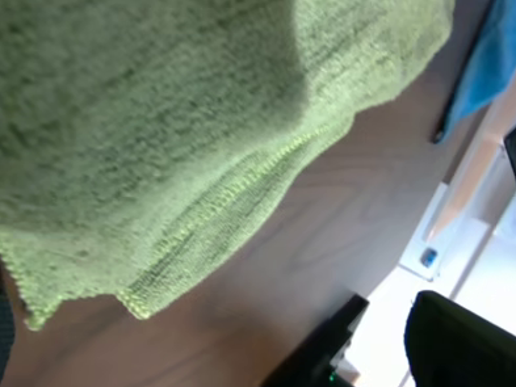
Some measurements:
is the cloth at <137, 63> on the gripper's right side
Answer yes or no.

No

